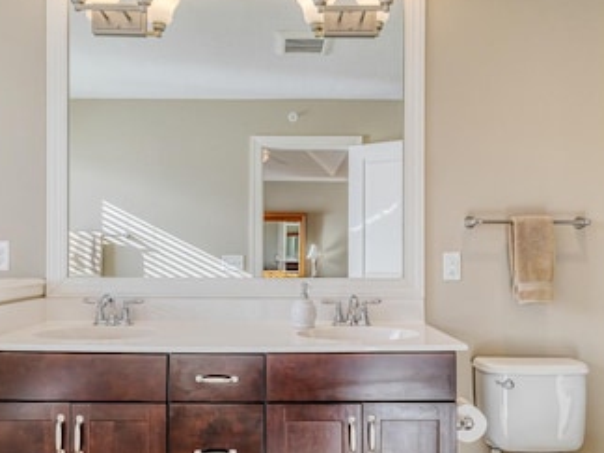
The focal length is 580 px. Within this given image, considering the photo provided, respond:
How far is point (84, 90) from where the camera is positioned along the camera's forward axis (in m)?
2.29

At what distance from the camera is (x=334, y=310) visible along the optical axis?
230cm

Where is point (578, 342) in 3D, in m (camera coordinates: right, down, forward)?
(1.08, 0.46, 2.41)

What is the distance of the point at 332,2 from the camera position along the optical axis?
234cm

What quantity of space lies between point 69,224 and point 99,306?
36 centimetres

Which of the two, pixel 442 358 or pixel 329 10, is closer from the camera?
pixel 442 358

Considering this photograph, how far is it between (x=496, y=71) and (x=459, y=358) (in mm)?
1150

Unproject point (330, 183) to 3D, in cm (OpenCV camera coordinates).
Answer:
(10, -16, 233)

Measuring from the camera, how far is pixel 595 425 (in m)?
2.39

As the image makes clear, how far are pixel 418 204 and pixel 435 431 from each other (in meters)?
0.92

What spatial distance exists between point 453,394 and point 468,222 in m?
0.79

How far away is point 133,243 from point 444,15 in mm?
1531

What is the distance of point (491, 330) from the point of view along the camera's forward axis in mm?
2387

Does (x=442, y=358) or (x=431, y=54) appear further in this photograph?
(x=431, y=54)

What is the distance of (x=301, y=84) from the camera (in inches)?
92.7

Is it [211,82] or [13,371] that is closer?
[13,371]

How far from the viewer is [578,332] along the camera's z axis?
242 centimetres

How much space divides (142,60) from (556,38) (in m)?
1.64

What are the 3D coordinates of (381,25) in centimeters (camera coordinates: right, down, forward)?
(30, -78, 240)

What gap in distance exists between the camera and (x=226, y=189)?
2.31m

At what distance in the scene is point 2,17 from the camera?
227 cm
